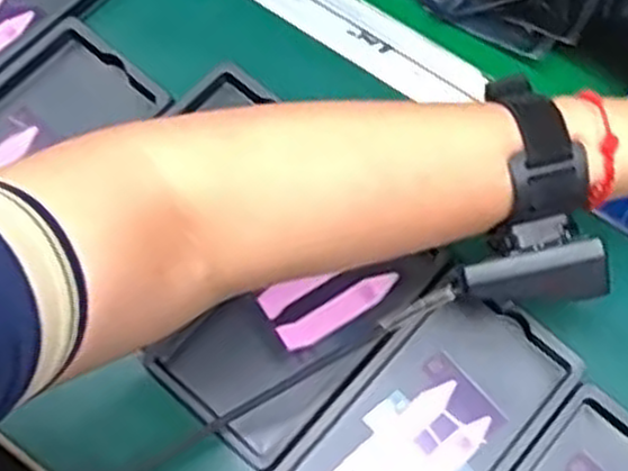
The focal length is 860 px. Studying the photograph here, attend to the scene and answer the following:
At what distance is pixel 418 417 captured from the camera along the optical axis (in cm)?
46.3

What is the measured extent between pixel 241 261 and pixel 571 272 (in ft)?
0.51

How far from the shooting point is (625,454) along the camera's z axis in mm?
447

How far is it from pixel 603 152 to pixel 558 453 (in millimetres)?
173

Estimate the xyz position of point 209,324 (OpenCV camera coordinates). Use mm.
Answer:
(-57, 49, 487)

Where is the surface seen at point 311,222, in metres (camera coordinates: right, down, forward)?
(-0.001, -0.006, 0.356)

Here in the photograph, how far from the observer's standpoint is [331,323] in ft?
1.60

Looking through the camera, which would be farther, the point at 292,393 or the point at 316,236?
the point at 292,393

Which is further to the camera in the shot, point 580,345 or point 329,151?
point 580,345

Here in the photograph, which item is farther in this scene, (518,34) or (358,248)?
(518,34)

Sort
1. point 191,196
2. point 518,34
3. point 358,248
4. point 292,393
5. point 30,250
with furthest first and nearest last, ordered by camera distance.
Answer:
point 518,34 > point 292,393 > point 358,248 > point 191,196 > point 30,250

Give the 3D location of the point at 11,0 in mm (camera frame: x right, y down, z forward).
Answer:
(-192, -151, 576)

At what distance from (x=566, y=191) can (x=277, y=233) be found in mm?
128

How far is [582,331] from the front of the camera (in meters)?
0.47

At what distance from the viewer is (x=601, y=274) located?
1.298 ft

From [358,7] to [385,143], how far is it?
0.789ft

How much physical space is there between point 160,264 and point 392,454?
0.19 m

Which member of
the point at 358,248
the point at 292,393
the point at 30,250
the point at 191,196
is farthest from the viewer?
the point at 292,393

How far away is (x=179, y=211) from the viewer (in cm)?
33.7

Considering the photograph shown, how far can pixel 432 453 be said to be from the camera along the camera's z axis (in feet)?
1.50

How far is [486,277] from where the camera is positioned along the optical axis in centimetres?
39.9

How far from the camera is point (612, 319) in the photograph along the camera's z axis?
468 mm

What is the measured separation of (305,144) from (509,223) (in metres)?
0.11
